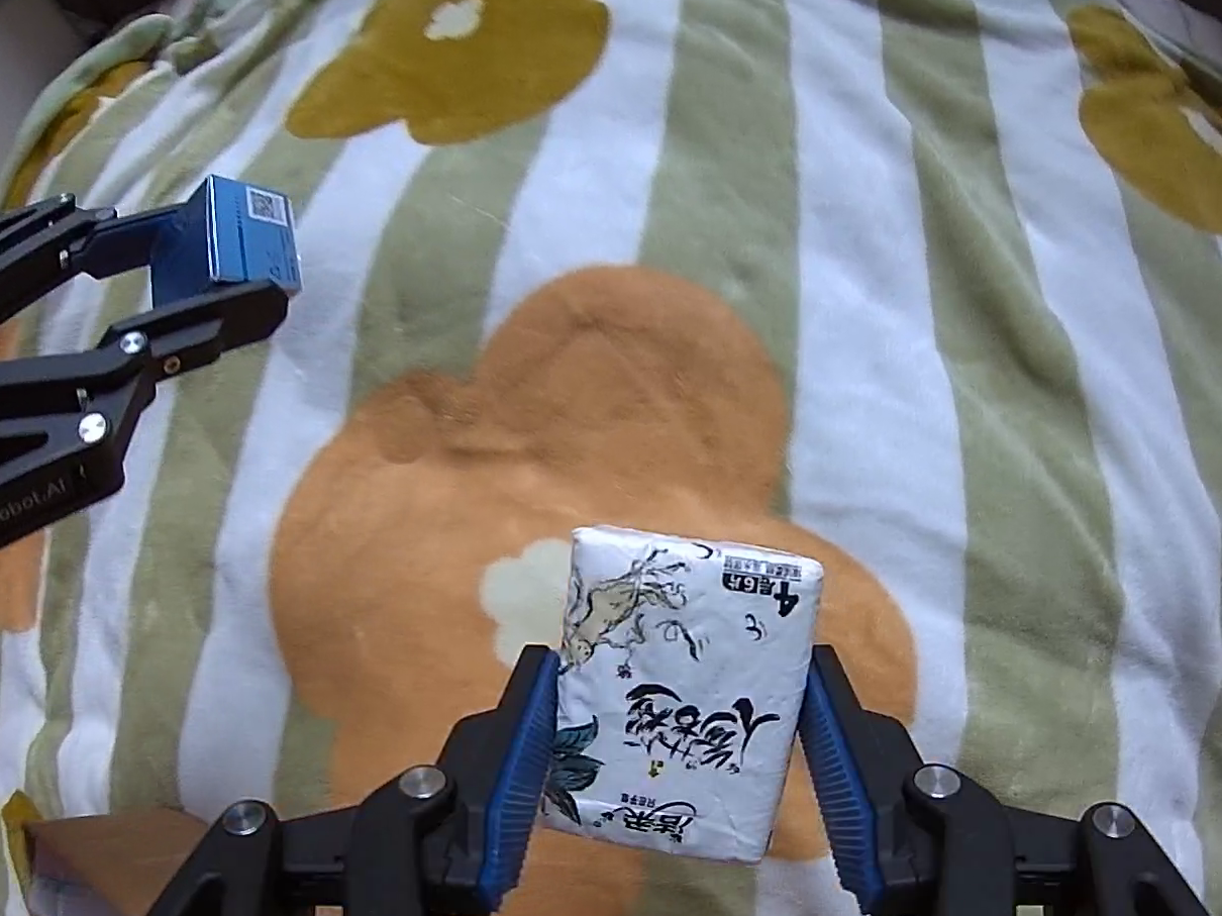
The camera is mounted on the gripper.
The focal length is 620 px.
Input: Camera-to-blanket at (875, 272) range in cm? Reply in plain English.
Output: 22.6 centimeters or so.
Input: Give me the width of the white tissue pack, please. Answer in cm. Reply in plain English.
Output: Best guess: 4.3 centimeters.
